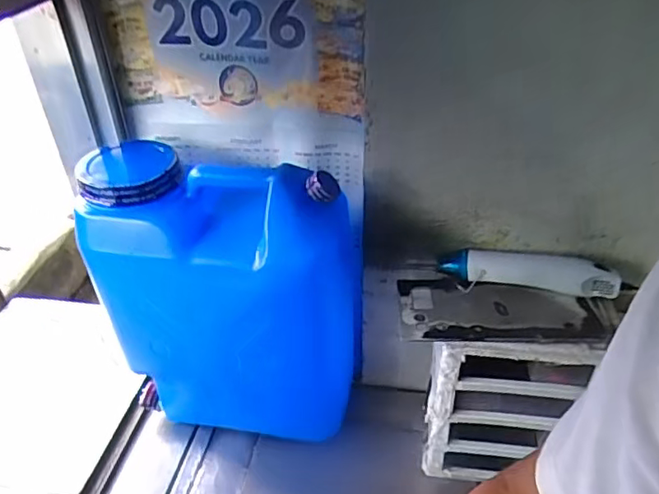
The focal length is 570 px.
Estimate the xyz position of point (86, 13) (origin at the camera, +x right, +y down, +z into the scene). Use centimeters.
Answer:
(-28.1, -26.9, 68.4)

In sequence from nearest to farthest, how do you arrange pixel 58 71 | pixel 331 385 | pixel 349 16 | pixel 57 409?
pixel 349 16
pixel 58 71
pixel 331 385
pixel 57 409

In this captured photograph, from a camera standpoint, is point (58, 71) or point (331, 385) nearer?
point (58, 71)

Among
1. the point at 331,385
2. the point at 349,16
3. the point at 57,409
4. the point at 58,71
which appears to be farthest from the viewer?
the point at 57,409

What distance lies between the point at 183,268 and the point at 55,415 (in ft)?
2.19

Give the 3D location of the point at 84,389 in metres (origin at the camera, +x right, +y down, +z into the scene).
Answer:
(-0.499, 0.291, 1.145)

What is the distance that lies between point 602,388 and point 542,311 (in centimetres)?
42.5

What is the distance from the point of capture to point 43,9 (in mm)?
697

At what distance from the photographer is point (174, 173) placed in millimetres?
679

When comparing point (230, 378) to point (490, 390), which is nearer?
point (490, 390)

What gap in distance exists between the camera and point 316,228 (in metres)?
0.67

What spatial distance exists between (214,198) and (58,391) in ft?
2.38

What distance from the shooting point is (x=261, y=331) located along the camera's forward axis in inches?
29.30

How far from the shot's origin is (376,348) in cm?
89.1

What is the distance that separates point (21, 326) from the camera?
1.17 metres

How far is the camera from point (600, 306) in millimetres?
699

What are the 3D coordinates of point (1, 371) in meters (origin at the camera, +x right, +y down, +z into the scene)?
(-0.666, 0.255, 1.145)

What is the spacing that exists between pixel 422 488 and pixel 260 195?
1.594 feet

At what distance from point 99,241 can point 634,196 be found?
0.65 m

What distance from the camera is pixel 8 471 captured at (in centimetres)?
105.6

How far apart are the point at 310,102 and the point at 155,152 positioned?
20.9 cm

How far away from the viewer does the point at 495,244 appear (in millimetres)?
750

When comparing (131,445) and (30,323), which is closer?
(131,445)
